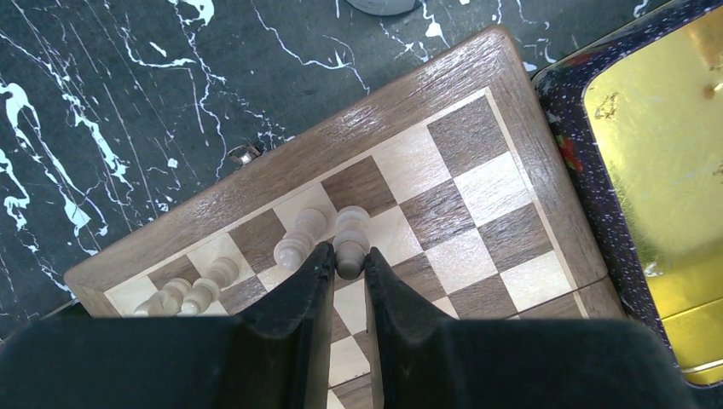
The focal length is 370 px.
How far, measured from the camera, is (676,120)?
7.41 inches

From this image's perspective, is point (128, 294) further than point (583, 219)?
Yes

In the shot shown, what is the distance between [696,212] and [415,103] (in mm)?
170

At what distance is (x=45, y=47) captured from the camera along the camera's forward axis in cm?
20.9

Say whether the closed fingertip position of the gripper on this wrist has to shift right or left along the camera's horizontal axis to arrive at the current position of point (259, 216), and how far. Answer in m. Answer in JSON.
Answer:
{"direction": "left", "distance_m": 0.050}

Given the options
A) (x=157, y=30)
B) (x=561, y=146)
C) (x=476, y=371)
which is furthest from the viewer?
(x=157, y=30)

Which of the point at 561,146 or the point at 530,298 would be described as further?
the point at 530,298

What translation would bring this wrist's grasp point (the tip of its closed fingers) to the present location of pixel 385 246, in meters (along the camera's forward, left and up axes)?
(0.051, -0.019, -0.003)

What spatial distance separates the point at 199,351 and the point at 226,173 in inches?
8.06

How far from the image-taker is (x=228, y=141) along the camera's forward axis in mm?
217

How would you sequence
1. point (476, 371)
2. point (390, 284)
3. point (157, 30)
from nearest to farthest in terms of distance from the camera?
point (476, 371) → point (390, 284) → point (157, 30)

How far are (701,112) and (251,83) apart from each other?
0.776ft

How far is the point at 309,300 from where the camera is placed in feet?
0.285

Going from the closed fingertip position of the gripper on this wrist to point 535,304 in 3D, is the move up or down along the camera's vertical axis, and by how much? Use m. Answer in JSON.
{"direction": "down", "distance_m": 0.036}

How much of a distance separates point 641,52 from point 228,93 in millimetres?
216

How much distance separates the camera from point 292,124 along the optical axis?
21.1 cm

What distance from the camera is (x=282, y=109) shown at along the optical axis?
0.209 metres

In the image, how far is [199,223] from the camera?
207mm

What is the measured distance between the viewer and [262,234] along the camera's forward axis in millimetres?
206

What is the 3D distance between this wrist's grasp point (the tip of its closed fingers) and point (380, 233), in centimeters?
5.3

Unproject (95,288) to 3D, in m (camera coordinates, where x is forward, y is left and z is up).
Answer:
(0.225, 0.160, -0.050)

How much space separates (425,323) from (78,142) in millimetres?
247

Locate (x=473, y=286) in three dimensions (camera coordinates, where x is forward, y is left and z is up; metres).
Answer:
(0.204, -0.066, -0.043)

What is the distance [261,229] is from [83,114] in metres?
0.131

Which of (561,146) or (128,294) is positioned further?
(128,294)

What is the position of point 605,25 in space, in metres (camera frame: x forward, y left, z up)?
(0.183, -0.126, 0.092)

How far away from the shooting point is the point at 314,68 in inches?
7.91
